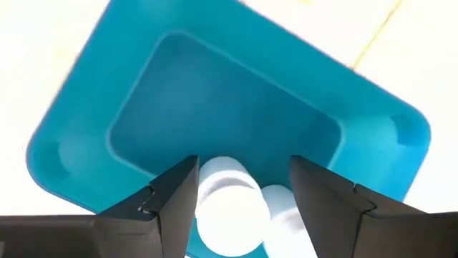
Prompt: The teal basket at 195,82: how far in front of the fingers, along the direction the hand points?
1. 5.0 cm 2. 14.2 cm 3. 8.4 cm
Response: 3. 8.4 cm

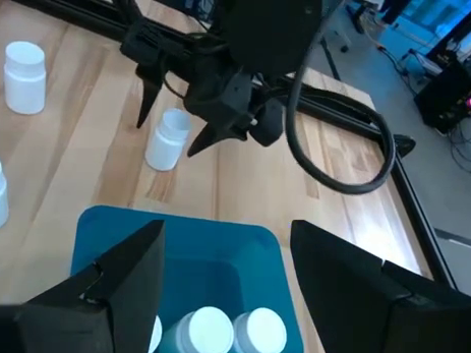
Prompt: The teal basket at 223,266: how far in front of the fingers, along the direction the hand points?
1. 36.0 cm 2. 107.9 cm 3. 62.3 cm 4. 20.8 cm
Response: 4. 20.8 cm

